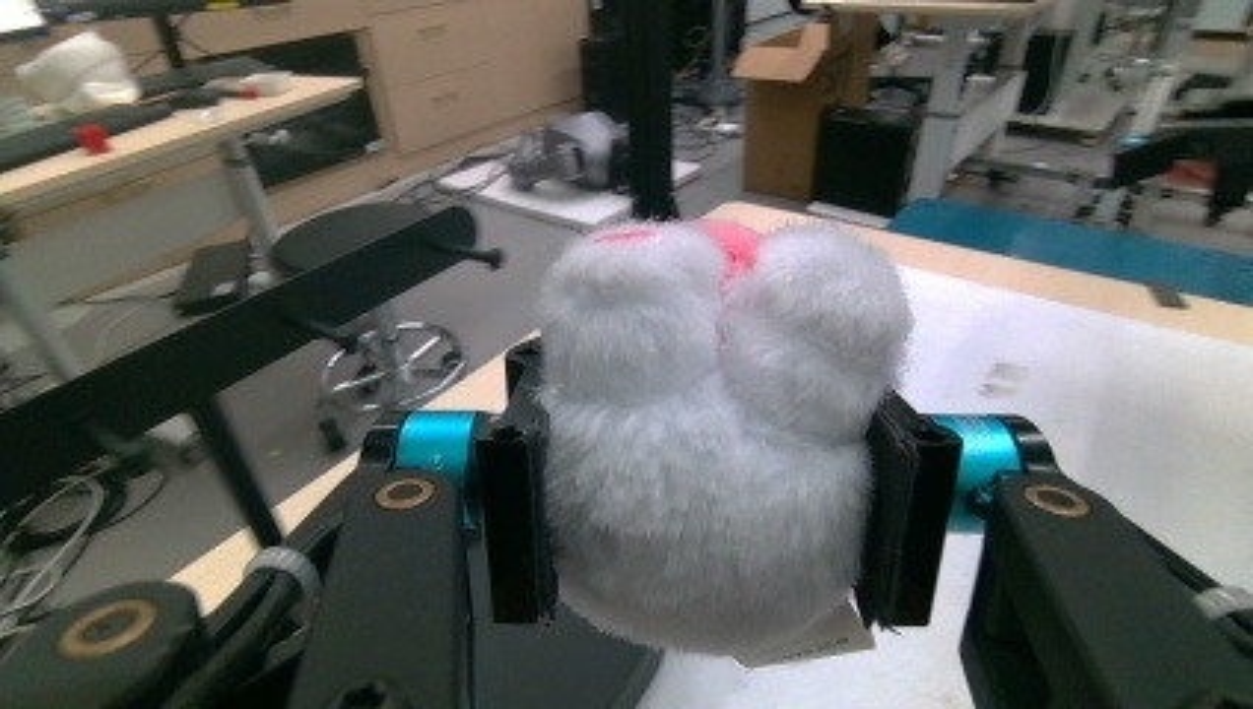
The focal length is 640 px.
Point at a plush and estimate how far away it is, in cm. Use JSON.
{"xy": [725, 332], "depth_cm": 8.0}
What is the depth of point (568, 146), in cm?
233.3
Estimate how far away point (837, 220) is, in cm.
222.1
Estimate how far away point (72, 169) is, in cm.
100.9
